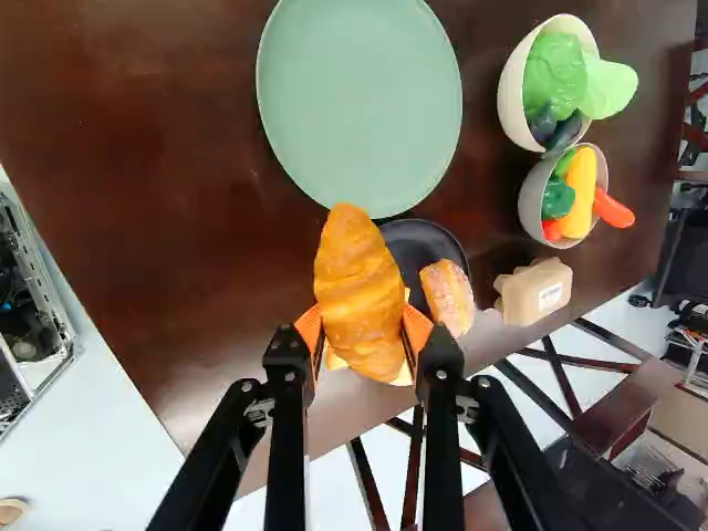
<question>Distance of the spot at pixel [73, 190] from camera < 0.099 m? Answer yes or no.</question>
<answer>no</answer>
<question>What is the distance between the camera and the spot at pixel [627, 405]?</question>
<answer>approximately 0.631 m</answer>
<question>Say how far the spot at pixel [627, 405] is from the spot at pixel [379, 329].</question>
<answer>approximately 0.841 m</answer>
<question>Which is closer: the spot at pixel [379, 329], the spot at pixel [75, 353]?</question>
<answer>the spot at pixel [379, 329]</answer>
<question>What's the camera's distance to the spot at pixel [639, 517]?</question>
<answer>approximately 1.869 m</answer>
